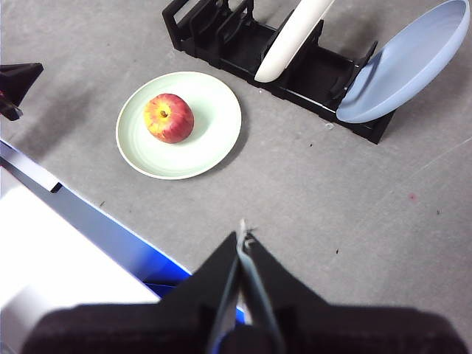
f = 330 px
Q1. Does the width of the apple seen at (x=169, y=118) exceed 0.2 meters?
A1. no

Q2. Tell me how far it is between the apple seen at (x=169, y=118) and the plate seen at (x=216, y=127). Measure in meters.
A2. 0.088

